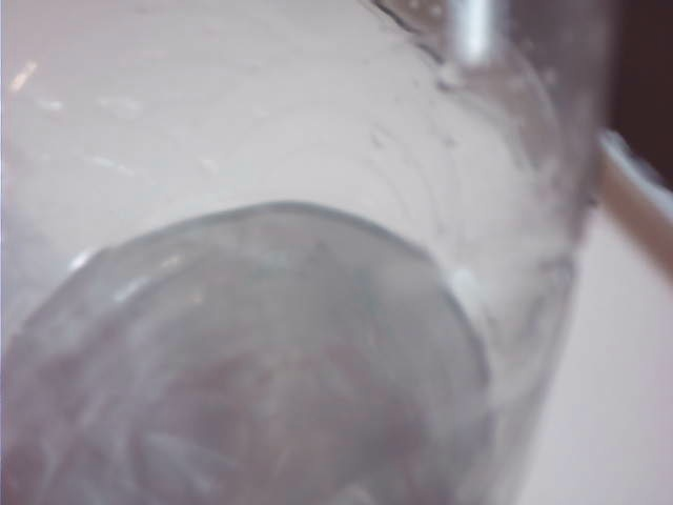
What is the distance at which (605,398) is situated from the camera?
0.325m

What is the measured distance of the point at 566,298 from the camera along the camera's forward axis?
359 mm

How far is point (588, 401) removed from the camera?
31.2 centimetres

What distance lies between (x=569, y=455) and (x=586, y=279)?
0.161m

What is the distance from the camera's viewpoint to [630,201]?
537 mm

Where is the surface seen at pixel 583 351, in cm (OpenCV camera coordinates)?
(16.8, 7.1, 33.6)

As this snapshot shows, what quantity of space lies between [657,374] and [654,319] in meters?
0.064

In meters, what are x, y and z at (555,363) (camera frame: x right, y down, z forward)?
(0.138, 0.073, 0.311)

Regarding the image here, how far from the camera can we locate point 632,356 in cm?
37.4

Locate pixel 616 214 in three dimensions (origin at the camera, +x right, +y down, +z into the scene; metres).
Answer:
(0.282, -0.038, 0.495)

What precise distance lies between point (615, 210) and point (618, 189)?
0.160 ft

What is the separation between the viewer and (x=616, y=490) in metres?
0.288

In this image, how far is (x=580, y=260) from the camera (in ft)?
1.314

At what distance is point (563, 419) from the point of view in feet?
0.948

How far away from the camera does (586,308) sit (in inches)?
14.45
